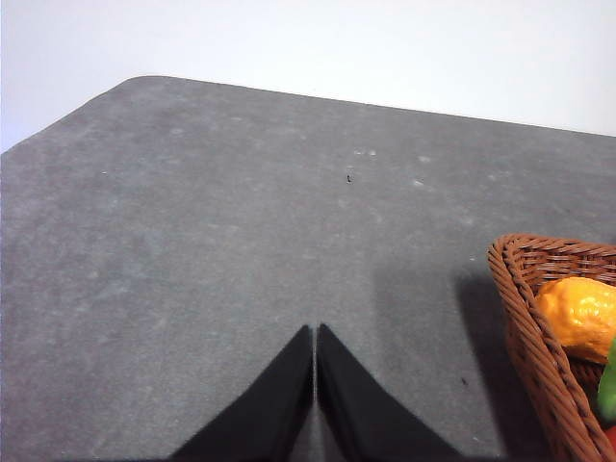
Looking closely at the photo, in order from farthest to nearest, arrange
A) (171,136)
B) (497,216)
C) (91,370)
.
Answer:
(171,136)
(497,216)
(91,370)

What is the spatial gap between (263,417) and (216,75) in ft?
2.366

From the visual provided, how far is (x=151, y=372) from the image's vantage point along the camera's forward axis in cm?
24.8

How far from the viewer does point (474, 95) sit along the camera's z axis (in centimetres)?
71.6

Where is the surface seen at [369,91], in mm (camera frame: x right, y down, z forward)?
(80, -228, 722)

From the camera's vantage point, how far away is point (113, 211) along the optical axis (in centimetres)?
37.8

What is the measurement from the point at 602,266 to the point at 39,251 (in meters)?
0.396

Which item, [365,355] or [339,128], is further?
[339,128]

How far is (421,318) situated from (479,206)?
203mm

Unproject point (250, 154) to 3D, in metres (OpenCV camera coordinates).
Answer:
(-0.081, -0.088, 0.508)

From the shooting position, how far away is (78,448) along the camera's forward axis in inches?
8.19

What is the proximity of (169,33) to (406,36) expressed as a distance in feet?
1.208

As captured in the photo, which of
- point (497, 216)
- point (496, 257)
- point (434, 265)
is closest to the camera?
point (496, 257)

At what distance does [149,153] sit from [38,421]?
12.67 inches

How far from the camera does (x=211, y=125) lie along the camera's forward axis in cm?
56.8

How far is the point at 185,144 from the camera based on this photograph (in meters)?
0.508

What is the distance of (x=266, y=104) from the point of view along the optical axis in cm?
66.9

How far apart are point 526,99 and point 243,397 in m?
0.761

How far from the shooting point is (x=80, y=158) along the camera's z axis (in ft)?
1.476

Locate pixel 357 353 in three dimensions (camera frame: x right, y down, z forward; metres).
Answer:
(0.024, 0.078, 0.278)

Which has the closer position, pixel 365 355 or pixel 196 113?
pixel 365 355

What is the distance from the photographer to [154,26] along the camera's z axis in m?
0.684
